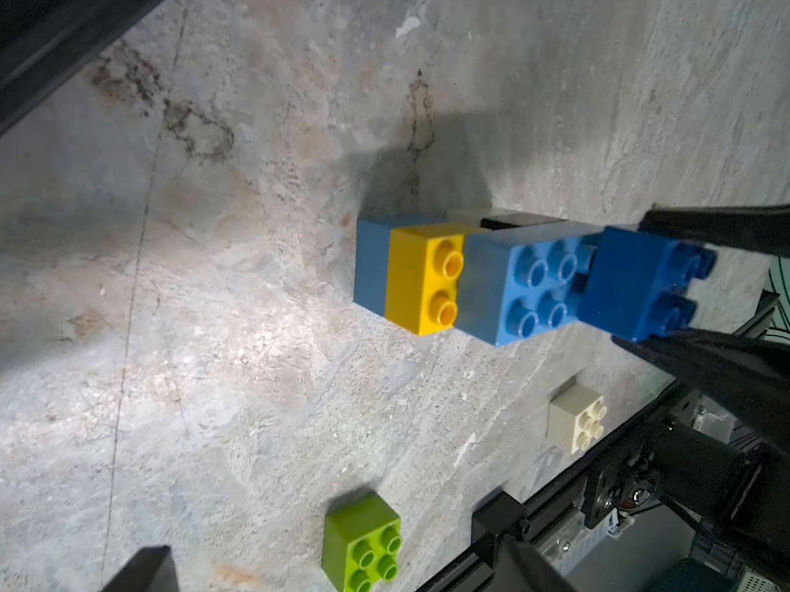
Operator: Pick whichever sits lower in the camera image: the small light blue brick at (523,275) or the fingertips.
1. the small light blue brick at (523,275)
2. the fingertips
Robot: 2
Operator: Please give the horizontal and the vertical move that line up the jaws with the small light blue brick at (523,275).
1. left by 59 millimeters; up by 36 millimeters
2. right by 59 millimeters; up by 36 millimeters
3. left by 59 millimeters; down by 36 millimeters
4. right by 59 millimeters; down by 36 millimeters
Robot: 2
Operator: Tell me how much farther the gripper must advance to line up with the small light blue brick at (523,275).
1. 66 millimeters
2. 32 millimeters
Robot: 1
